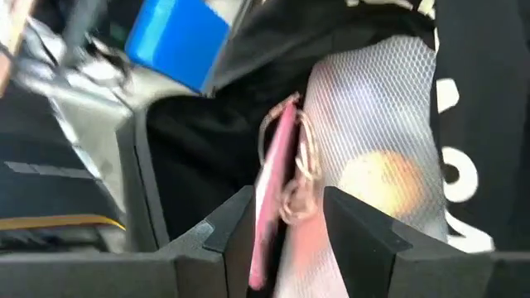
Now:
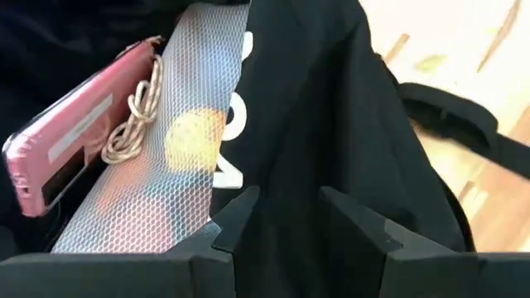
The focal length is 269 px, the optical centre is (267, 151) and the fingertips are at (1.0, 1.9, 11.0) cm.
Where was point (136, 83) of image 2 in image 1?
[293, 144]
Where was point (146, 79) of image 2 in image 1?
[300, 137]
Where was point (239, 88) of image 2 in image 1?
[457, 141]
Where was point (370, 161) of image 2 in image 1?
out of view
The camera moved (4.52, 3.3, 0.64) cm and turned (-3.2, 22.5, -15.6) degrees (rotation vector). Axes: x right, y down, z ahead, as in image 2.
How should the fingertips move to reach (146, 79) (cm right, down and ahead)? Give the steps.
Match in image 1: (300, 137)
Lens distortion: small
Without the rotation = (300, 137) rotated by (3.2, -22.5, 15.6) degrees = (198, 116)
Disparity in x = 198 - 146 = 52 px
Pixels from centre = 198 - 267 = -69 px
Depth = (focal length × move right - pixels from centre × move ahead) / disparity = (269 × 4.52 - (-69) × 0.64) / 52 = (1215.88 - (-44.16)) / 52 = 1260.04 / 52 = 24.2 cm
Right of the camera = (x - centre x) × depth / focal length = (146 - 267) × 24.2 / 269 = -10.9 cm
Down from the camera = (y - centre y) × depth / focal length = (79 - 151) × 24.2 / 269 = -6.5 cm
Offset = (right, down, depth) - fingertips = (-10.9, -6.5, 24.2) - (1.0, 1.9, 11.0) = (-11.9, -8.4, 13.2) cm
Between the fingers? no
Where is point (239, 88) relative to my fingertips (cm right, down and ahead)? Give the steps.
Match in image 1: (457, 141)
Lens distortion: small
Without the rotation = (457, 141) rotated by (3.2, -22.5, 15.6) degrees = (327, 159)
Disparity in x = 327 - 239 = 88 px
Pixels from centre = 327 - 267 = 60 px
Depth = (focal length × move right - pixels from centre × move ahead) / disparity = (269 × 4.52 - 60 × 0.64) / 88 = (1215.88 - 38.4) / 88 = 1177.48 / 88 = 13.4 cm
Right of the camera = (x - centre x) × depth / focal length = (239 - 267) × 13.4 / 269 = -1.4 cm
Down from the camera = (y - centre y) × depth / focal length = (88 - 151) × 13.4 / 269 = -3.1 cm
Offset = (right, down, depth) - fingertips = (-1.4, -3.1, 13.4) - (1.0, 1.9, 11.0) = (-2.4, -5.0, 2.4) cm
Between the fingers? no
